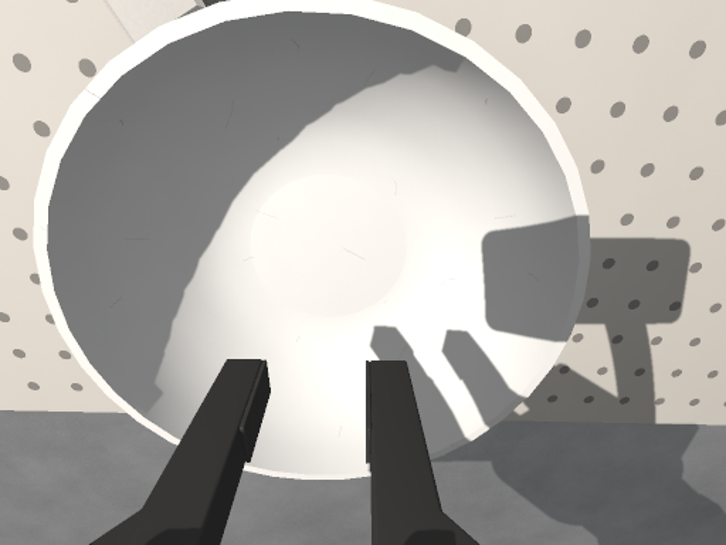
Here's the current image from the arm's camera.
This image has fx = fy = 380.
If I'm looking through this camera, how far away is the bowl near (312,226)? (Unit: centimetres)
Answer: About 13.5 centimetres
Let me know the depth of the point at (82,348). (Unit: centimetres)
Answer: About 10.8 centimetres
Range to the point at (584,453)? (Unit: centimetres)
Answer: About 20.7 centimetres
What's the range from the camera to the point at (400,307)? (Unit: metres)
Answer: About 0.152 metres
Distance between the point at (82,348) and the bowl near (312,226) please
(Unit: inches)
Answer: About 3.0 inches
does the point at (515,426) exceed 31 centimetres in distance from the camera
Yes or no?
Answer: No
